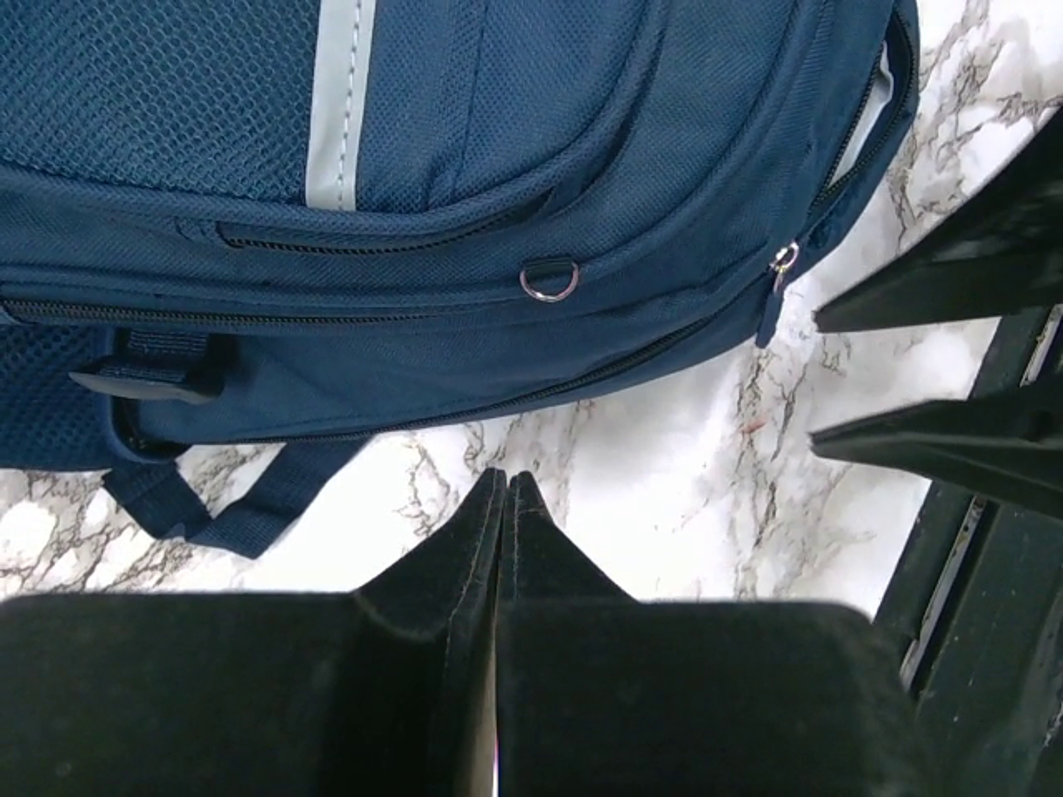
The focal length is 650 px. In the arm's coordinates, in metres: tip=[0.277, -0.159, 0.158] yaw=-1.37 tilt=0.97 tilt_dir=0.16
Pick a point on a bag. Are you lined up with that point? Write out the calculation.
Bag: at (323, 224)
Where the gripper would land if lowered straight down: (503, 479)
Gap right in the picture ≈ -0.036 m
Gap up in the picture ≈ 0.051 m
Picture right, in the arm's axes = (cos(yaw), sin(yaw)) = (cos(-1.37), sin(-1.37)) = (0.199, -0.980)
Picture up, in the arm's axes = (-sin(yaw), cos(yaw)) = (0.980, 0.199)
Move = gap right · picture right + gap up · picture up = -0.036 · (0.199, -0.980) + 0.051 · (0.980, 0.199) = (0.043, 0.045) m
Goal = tip + move = (0.277, -0.159) + (0.043, 0.045) = (0.320, -0.114) m
Distance to move = √(0.043² + 0.045²) = 0.062 m
Lined up (within 0.02 m)? 0.062 ≥ 0.02, so no
